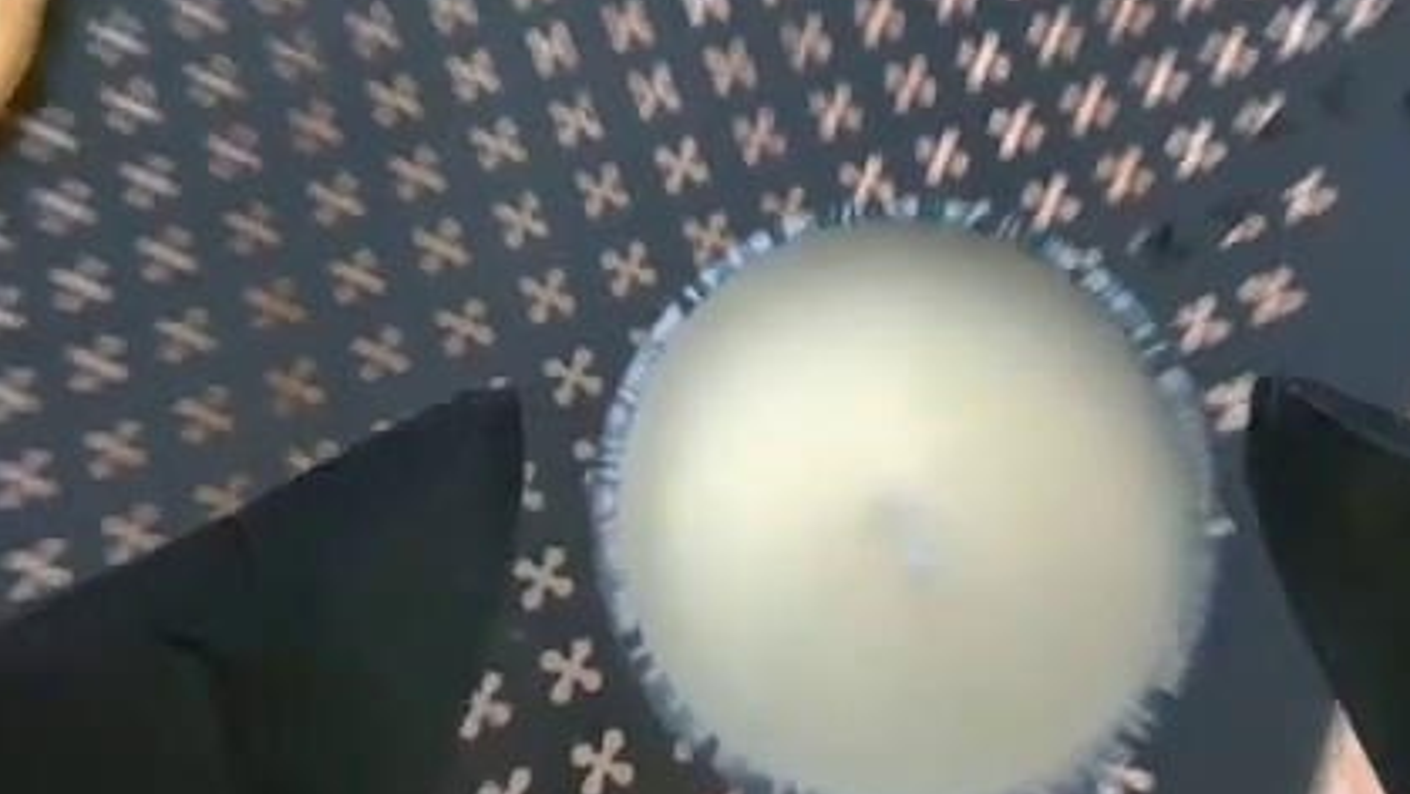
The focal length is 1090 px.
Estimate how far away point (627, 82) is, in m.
0.152
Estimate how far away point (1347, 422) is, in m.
0.092
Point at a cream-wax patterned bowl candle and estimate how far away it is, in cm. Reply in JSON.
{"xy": [910, 509], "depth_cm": 10.3}
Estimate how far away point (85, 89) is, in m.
0.149
